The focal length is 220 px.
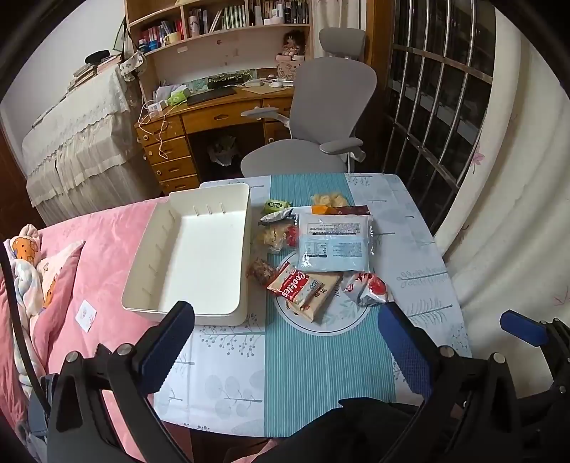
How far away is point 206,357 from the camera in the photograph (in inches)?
13.73

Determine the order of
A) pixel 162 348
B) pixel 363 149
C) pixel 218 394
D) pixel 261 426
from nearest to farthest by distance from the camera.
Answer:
pixel 162 348 < pixel 261 426 < pixel 218 394 < pixel 363 149

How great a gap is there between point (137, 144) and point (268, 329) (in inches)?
60.36

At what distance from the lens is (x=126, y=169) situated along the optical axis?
1147 mm

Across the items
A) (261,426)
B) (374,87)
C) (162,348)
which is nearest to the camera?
(162,348)

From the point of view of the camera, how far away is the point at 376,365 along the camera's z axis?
325mm

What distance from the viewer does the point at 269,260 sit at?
47.6 centimetres

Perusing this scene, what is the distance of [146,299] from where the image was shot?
40.5 centimetres

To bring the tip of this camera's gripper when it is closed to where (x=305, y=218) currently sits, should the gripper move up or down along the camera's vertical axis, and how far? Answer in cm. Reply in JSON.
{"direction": "up", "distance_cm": 8.3}

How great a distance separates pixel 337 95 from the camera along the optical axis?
84.5 centimetres

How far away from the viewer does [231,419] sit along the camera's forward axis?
0.910 feet

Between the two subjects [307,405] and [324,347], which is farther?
[324,347]

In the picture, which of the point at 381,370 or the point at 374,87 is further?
the point at 374,87

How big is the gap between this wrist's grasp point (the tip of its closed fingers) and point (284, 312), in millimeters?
289

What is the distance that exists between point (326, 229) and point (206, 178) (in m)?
1.406

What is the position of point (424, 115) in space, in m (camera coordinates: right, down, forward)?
(0.541, -0.486, 0.611)

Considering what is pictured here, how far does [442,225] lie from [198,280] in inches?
23.69

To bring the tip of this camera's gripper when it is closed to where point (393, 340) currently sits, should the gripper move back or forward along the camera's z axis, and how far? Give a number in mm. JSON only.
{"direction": "back", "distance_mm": 46}

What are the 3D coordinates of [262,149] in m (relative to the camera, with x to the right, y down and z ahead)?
(-0.118, -0.502, 1.124)

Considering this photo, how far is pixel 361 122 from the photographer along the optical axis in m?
0.903

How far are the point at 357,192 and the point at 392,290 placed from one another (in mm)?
308

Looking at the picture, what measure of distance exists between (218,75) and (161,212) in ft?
4.668

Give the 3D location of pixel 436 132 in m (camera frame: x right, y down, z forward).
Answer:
(0.552, -0.396, 0.579)

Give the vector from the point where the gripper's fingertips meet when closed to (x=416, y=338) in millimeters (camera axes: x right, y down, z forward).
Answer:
(54, 4, -60)

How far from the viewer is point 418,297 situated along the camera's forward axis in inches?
15.68

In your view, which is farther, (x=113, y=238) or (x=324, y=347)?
(x=113, y=238)

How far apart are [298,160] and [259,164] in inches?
7.76
